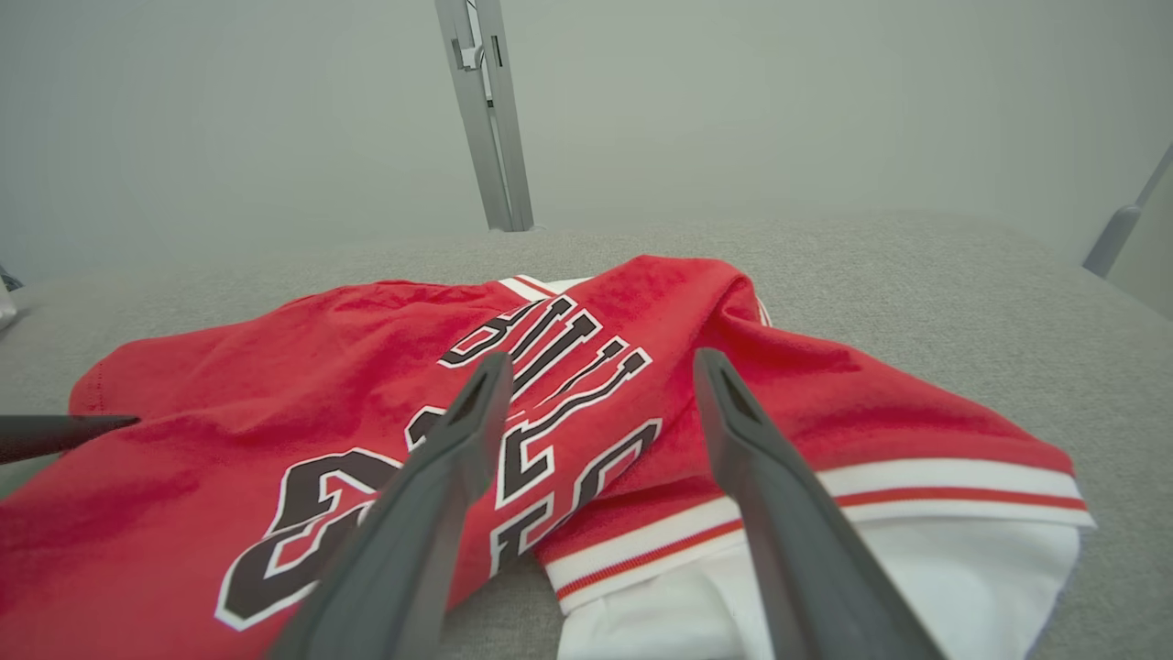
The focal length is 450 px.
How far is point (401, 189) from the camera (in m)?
0.69
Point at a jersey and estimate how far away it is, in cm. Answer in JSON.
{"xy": [320, 366], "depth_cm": 23.5}
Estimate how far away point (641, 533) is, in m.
0.15
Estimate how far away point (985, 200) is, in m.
0.69
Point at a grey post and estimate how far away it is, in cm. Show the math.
Position in the image: (487, 120)
Opposite edges: (462, 119), (515, 108)
Span in pixels = √((515 - 462)² + (119 - 108)²) = 54 px
True span ≈ 7.7 cm
Depth = focal length · true span / span in pixels = 450 · 7.7 / 54 = 64.2 cm
